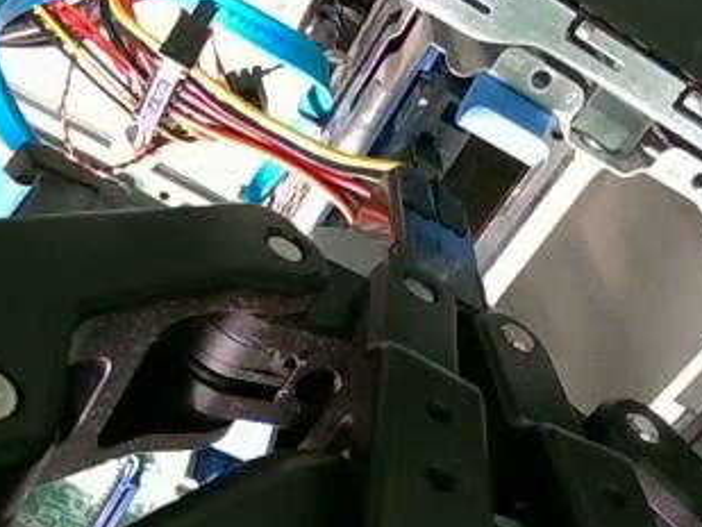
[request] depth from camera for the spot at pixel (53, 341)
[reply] ~79 mm
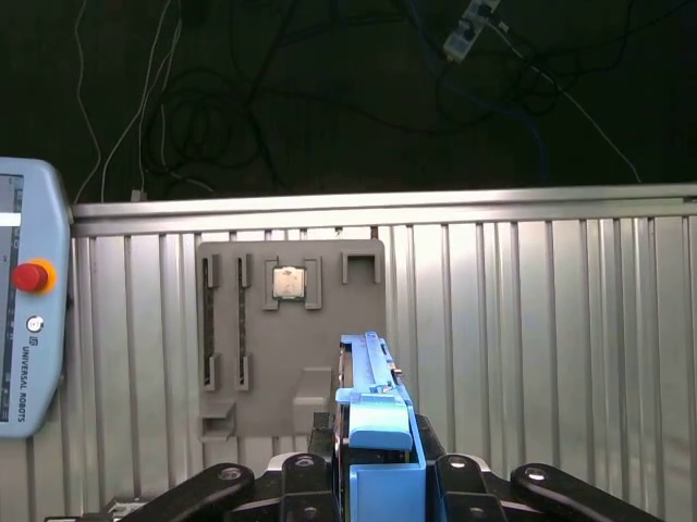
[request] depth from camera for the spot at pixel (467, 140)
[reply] ~1340 mm
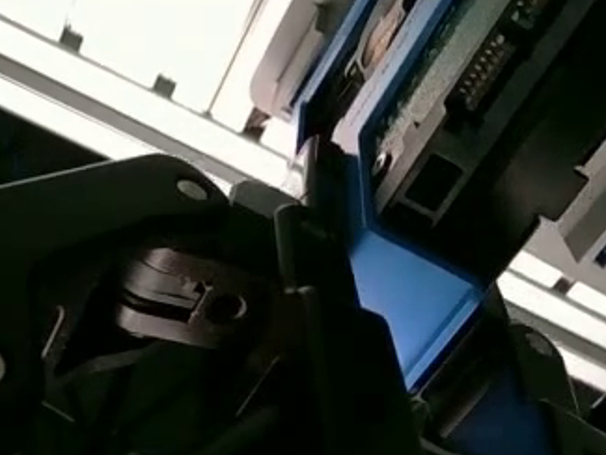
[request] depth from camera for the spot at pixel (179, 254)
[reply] ~105 mm
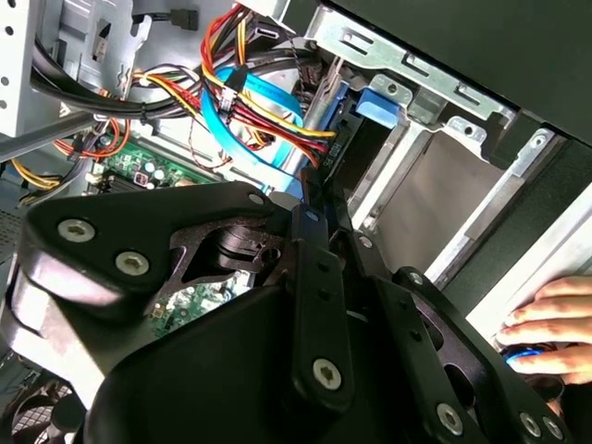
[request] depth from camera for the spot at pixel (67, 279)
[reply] ~64 mm
